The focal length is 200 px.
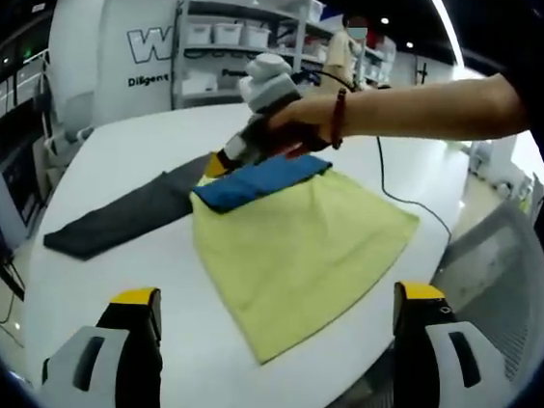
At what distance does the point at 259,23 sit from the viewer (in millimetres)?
2141

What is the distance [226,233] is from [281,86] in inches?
8.10

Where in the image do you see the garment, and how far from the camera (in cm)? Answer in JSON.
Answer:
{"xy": [294, 242], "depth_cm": 27.8}

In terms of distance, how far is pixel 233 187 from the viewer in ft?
1.20

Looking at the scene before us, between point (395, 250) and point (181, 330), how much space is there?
31.0 centimetres

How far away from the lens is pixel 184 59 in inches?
76.25

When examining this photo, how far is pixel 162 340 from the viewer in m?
0.15

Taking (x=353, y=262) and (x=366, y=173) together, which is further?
(x=366, y=173)

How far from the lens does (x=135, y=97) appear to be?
1.84 m

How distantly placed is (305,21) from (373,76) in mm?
2275

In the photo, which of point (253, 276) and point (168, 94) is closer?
point (253, 276)

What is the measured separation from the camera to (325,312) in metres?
0.20

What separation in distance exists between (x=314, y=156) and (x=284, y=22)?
296.1cm

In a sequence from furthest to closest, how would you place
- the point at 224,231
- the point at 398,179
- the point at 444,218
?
1. the point at 398,179
2. the point at 444,218
3. the point at 224,231

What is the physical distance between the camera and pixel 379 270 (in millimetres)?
243

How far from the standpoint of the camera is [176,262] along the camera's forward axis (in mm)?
229

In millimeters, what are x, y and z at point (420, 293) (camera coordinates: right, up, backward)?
(68, -43, -70)

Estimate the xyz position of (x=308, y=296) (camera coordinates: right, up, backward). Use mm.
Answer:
(40, -104, -211)
